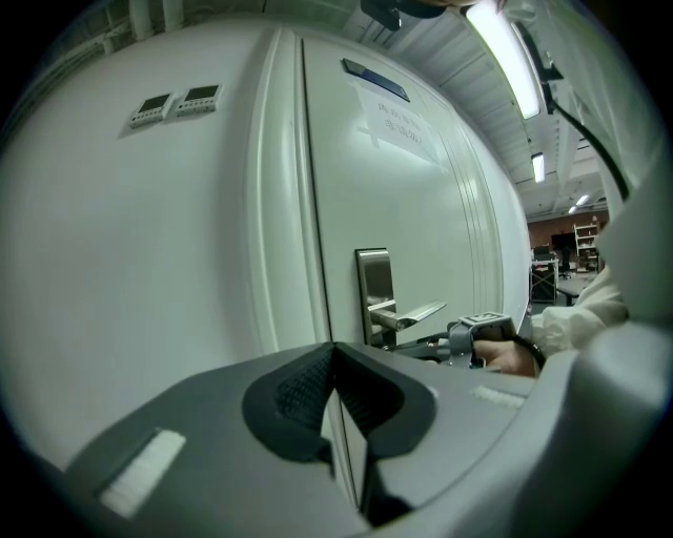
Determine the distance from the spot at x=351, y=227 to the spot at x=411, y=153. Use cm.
31.6 centimetres or so.

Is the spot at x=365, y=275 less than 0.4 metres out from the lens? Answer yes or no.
yes

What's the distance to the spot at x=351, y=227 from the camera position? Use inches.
10.4 inches, roughly.

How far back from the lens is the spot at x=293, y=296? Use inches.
8.4 inches.

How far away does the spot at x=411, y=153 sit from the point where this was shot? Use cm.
Its depth is about 35.1 centimetres.

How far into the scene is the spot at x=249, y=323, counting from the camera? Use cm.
The camera is 19.2 centimetres from the spot at x=249, y=323.

